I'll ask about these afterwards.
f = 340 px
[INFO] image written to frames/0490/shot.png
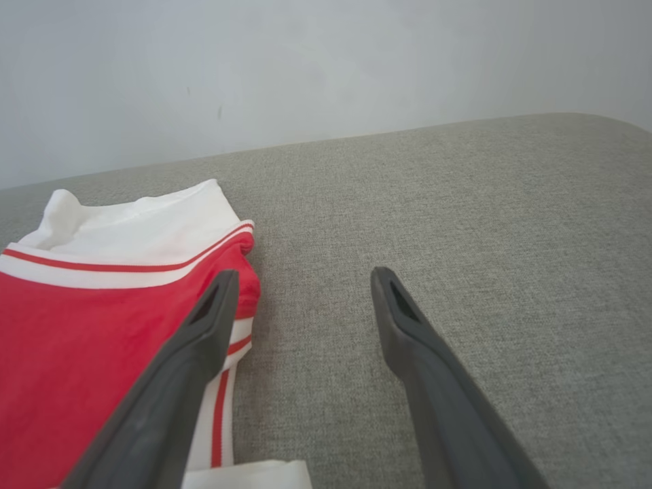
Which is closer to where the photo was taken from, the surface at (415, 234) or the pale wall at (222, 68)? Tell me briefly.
Closer: the surface at (415, 234)

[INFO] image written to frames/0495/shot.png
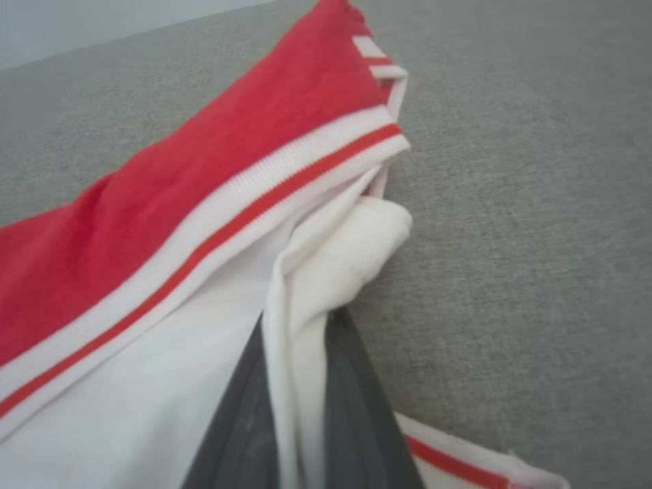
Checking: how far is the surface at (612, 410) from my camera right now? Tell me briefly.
About 8.2 cm.

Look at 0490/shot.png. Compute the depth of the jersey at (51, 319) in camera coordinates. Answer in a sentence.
That's 15.0 cm.

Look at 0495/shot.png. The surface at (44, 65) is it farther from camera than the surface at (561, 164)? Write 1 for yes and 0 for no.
1

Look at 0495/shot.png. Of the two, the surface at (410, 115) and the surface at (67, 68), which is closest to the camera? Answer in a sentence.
It looks like the surface at (410, 115) is nearer.

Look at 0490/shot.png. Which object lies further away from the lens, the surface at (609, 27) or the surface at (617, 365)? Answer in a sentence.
The surface at (609, 27) is farther.

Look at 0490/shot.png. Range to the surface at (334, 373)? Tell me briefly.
12.7 cm or so.

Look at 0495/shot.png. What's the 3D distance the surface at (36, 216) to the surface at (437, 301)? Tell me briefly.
Around 15.8 cm, point to point.

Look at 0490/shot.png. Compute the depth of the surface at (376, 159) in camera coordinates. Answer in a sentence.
I'd estimate 27.3 cm.

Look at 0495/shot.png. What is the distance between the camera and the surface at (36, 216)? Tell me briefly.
Approximately 13.2 cm.

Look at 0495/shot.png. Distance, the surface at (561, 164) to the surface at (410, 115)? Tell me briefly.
6.2 cm or so.

